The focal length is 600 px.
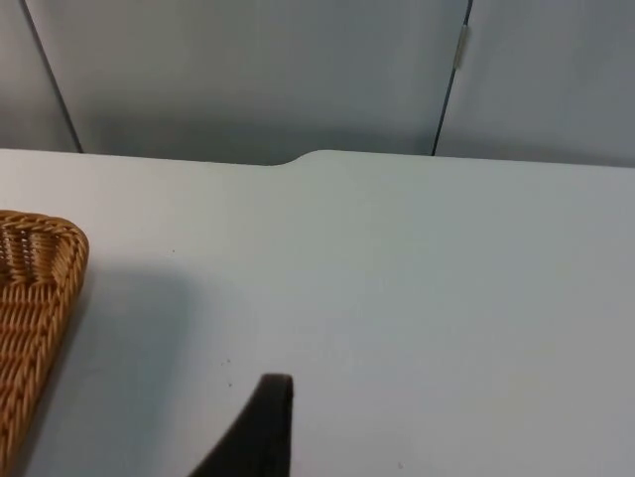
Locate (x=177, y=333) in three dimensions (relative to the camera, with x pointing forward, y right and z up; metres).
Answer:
(0.497, -0.115, -0.064)

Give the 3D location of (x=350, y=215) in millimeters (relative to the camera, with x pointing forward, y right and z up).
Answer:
(582, 33, 39)

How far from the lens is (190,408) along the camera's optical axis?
457 mm

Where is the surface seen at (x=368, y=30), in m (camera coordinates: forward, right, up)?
(0.542, 0.046, 0.201)

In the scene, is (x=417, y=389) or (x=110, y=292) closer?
(x=417, y=389)

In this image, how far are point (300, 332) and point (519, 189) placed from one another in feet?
0.90

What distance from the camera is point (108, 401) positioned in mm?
460

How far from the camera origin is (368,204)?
0.59 m

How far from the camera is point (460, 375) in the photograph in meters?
0.48

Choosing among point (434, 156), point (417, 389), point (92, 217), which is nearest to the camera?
point (417, 389)

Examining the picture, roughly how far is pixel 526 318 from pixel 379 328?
125mm

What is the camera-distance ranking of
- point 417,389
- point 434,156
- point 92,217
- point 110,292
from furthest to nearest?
point 434,156, point 92,217, point 110,292, point 417,389

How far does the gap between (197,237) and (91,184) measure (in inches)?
5.11

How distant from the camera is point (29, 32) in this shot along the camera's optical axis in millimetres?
569

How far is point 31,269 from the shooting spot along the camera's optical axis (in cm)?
51.0

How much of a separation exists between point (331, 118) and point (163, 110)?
17.7 centimetres

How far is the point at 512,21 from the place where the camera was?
52.6cm

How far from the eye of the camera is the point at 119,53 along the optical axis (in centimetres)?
58.2

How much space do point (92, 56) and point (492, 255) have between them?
42.3cm

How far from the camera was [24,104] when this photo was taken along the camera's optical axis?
64.2cm

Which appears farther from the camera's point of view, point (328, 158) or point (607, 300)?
point (328, 158)

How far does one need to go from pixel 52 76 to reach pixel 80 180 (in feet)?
0.36

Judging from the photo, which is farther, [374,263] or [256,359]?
[374,263]
